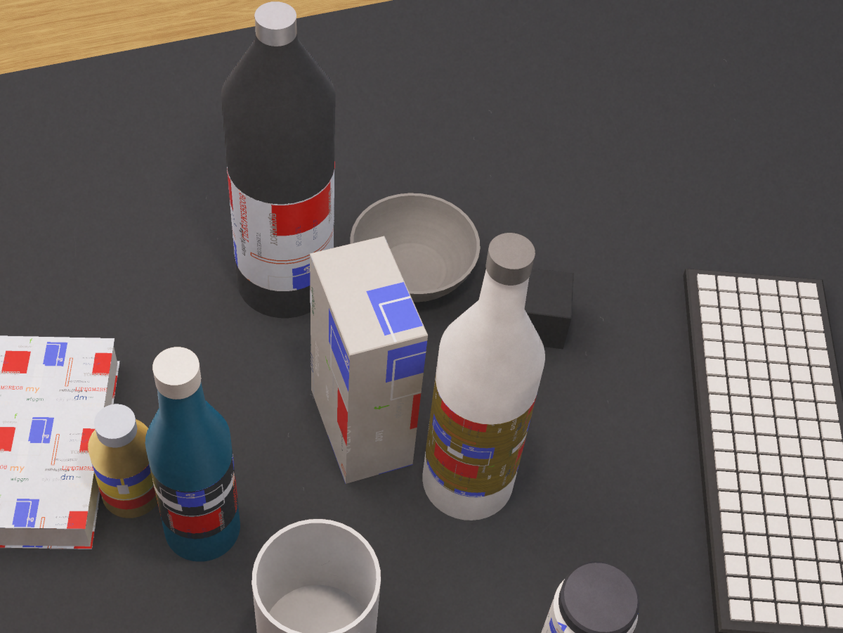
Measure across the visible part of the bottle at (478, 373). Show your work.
Actual span ≈ 7.3 cm
Edge pixels: (437, 363), (537, 388)
Apparent span = √((537 - 437)² + (388 - 363)²) = 103 px
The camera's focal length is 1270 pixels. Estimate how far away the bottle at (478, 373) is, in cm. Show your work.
Depth = focal length · actual span / apparent span = 1270 · 7.3 / 103 = 90.0 cm
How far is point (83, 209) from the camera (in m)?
1.199
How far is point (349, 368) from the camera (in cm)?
90.7
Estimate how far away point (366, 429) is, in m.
0.985
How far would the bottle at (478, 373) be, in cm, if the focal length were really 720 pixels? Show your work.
Depth = focal length · actual span / apparent span = 720 · 7.3 / 103 = 51.0 cm
